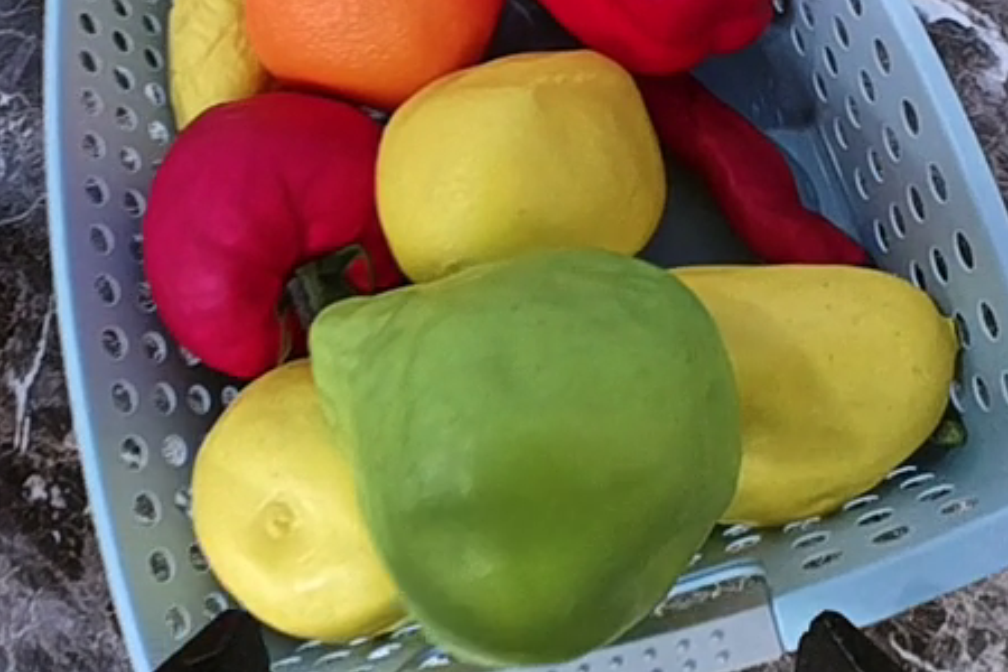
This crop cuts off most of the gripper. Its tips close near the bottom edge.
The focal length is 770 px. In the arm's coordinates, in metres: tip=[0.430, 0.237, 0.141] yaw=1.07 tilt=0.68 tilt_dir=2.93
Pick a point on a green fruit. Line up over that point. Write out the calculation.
Green fruit: at (534, 413)
Where the gripper would land: (545, 644)
Gap right in the picture ≈ 0.001 m
Gap up in the picture ≈ 0.034 m
Picture right, in the arm's axes = (cos(yaw), sin(yaw)) = (cos(1.07), sin(1.07)) = (0.480, 0.877)
Picture up, in the arm's axes = (-sin(yaw), cos(yaw)) = (-0.877, 0.480)
Move = gap right × picture right + gap up × picture up = 0.001 × (0.480, 0.877) + 0.034 × (-0.877, 0.480) = (-0.029, 0.017) m
New position = tip + move = (0.430, 0.237) + (-0.029, 0.017) = (0.401, 0.254) m
Length of the move = √((-0.029)² + 0.017²) = 0.034 m
Lined up before the move (within 0.02 m)? 0.034 ≥ 0.02, so no
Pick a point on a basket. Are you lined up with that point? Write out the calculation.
Basket: at (847, 84)
Where the gripper would land: (545, 644)
Gap right in the picture ≈ 0.063 m
Gap up in the picture ≈ 0.112 m
Picture right, in the arm's axes = (cos(yaw), sin(yaw)) = (cos(1.07), sin(1.07)) = (0.480, 0.877)
Picture up, in the arm's axes = (-sin(yaw), cos(yaw)) = (-0.877, 0.480)
Move = gap right × picture right + gap up × picture up = 0.063 × (0.480, 0.877) + 0.112 × (-0.877, 0.480) = (-0.068, 0.109) m
New position = tip + move = (0.430, 0.237) + (-0.068, 0.109) = (0.362, 0.346) m
Length of the move = √((-0.068)² + 0.109²) = 0.128 m
Lined up (within 0.02 m)? 0.128 ≥ 0.02, so no
